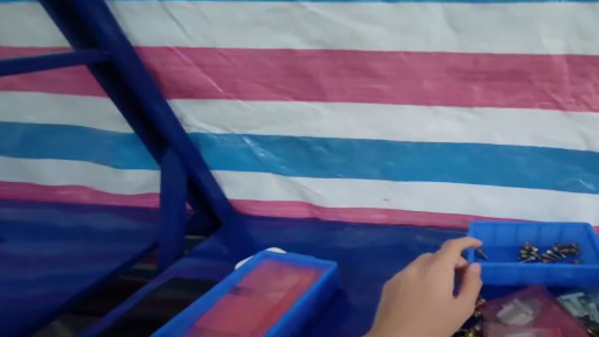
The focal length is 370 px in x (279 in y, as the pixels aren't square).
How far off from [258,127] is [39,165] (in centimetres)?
42.0

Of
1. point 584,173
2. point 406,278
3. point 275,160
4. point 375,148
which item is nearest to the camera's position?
point 406,278

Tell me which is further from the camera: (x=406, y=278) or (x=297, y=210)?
(x=297, y=210)

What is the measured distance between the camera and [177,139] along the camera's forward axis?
0.563 metres

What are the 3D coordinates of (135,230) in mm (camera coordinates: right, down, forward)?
(-280, 158, 817)

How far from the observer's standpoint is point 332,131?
493 mm

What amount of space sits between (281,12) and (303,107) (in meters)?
0.122

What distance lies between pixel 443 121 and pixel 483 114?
5.0 cm

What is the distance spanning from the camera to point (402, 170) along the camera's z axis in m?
0.483

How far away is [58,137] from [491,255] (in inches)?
26.31

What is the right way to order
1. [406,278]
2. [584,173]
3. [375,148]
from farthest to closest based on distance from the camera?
[375,148], [584,173], [406,278]

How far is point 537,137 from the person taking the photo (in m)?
0.381

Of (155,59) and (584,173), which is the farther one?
(155,59)

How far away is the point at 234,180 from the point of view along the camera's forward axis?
606 mm

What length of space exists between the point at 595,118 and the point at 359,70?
274 millimetres

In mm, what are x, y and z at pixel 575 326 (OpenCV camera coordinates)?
(242, 190, 254)

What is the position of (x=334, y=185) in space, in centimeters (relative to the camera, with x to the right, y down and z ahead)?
(4.7, 2.9, 53.5)

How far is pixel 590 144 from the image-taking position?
35.0 centimetres

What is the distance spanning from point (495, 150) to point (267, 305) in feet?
1.113

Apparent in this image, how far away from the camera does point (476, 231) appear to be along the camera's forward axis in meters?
0.401

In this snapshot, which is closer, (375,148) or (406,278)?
(406,278)

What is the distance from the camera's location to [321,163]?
52.3cm

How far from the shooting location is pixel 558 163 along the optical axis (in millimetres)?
381
